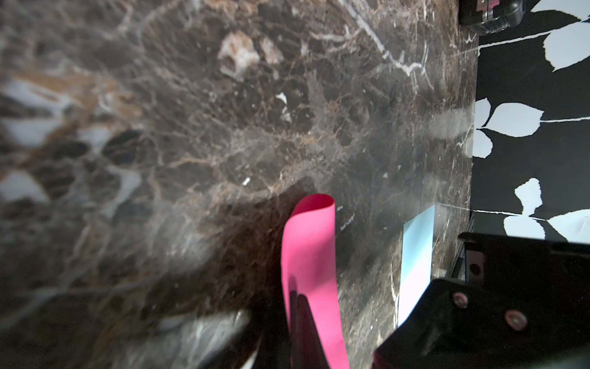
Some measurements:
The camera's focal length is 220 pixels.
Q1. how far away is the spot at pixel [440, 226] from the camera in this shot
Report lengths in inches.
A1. 13.0

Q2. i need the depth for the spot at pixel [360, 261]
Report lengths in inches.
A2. 6.0

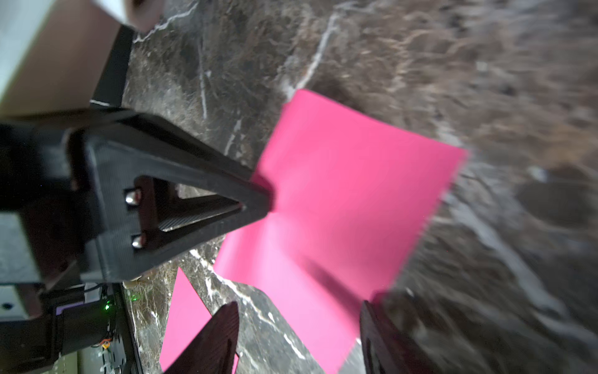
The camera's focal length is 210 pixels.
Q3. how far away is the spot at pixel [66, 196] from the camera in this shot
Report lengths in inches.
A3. 3.0

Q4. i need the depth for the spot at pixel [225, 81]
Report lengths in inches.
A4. 7.5

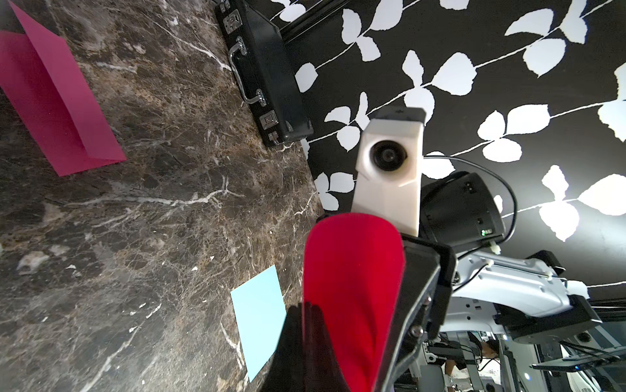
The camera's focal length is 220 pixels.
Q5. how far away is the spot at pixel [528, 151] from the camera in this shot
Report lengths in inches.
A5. 22.9

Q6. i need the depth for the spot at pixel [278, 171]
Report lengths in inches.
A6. 21.0

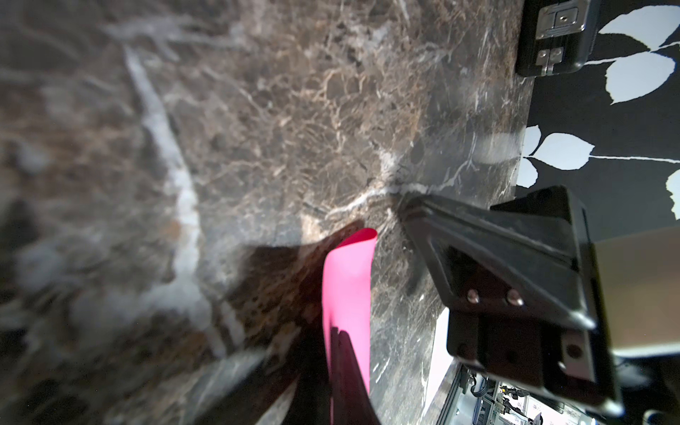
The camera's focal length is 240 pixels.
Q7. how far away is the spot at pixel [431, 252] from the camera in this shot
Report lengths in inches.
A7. 4.6

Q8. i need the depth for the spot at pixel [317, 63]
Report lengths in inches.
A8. 2.9

